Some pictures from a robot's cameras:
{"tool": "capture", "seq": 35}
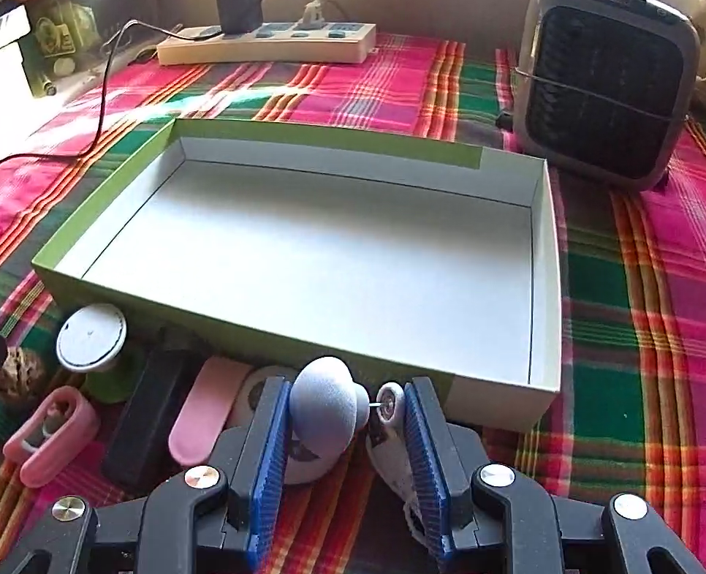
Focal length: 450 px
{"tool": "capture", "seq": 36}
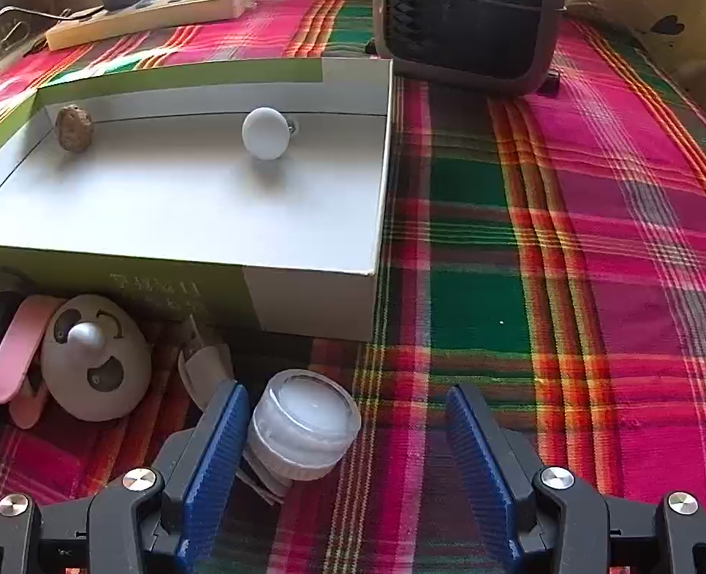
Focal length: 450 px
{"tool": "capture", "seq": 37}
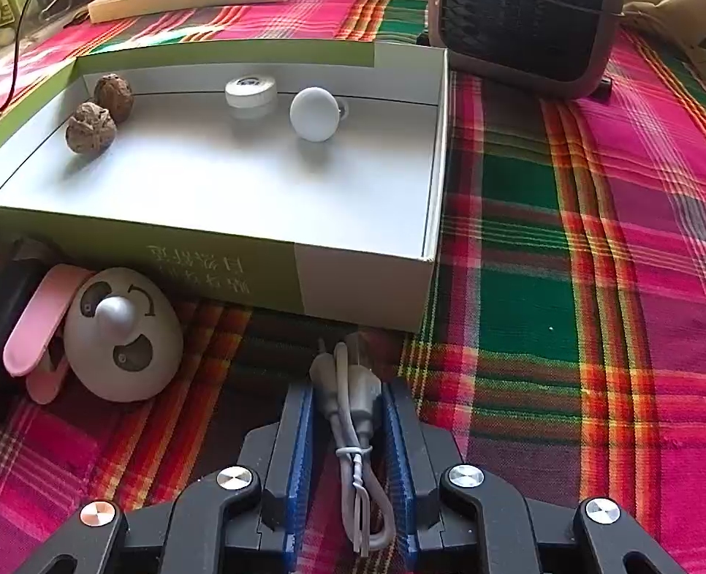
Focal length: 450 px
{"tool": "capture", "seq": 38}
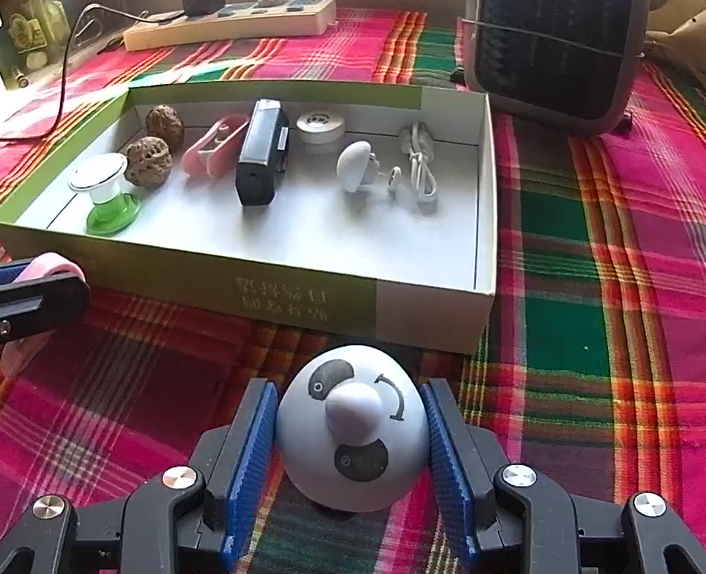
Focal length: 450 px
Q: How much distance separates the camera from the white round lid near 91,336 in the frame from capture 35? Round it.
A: 16 centimetres.
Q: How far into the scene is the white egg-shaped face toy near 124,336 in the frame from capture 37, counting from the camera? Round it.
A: I'd say 12 centimetres.
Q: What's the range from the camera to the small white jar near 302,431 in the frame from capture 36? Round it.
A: Roughly 11 centimetres.
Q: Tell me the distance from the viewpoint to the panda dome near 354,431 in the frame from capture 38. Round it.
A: It's 10 centimetres away.
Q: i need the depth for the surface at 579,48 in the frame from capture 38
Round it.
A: Approximately 22 centimetres.
